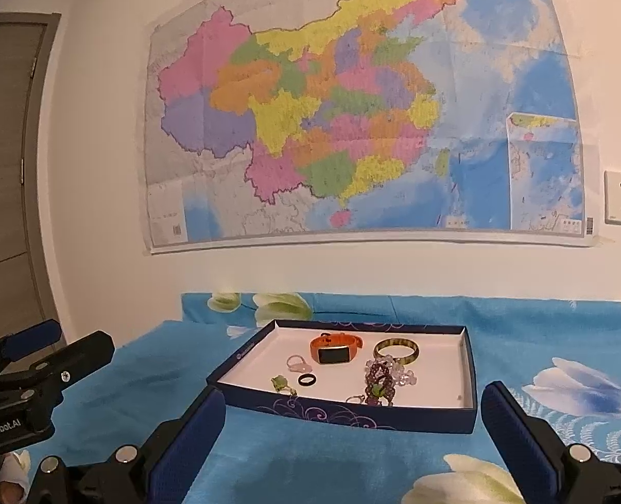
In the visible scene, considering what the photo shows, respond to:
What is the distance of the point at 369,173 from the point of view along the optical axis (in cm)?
49.5

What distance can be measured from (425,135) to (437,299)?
0.869 ft

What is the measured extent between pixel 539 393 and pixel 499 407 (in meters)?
0.28

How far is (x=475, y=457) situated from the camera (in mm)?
199

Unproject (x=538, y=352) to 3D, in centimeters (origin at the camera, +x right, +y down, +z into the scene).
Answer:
(30.6, 12.7, 32.8)

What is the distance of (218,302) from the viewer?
0.64 m

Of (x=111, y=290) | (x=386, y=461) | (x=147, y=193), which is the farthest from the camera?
(x=111, y=290)

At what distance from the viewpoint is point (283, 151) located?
0.55 metres

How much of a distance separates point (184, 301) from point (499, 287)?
645 millimetres

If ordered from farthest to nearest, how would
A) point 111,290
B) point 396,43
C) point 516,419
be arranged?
point 111,290 → point 396,43 → point 516,419

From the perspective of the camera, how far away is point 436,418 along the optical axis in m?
0.24

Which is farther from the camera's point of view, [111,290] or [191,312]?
[111,290]

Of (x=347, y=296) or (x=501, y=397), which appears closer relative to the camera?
(x=501, y=397)

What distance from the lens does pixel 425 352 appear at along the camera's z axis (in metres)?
0.39

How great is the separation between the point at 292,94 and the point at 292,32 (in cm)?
13.9

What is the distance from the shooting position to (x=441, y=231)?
0.47 metres

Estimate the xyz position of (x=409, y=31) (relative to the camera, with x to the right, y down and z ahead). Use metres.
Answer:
(0.146, -0.381, 0.420)

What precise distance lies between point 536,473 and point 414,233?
45.8cm

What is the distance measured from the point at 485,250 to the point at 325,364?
30.3 centimetres

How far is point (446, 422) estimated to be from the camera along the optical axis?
0.23m

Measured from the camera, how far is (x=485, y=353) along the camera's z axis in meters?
0.36

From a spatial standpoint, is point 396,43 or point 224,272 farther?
point 224,272

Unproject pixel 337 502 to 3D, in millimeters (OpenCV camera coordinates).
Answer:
(15, 189, 184)
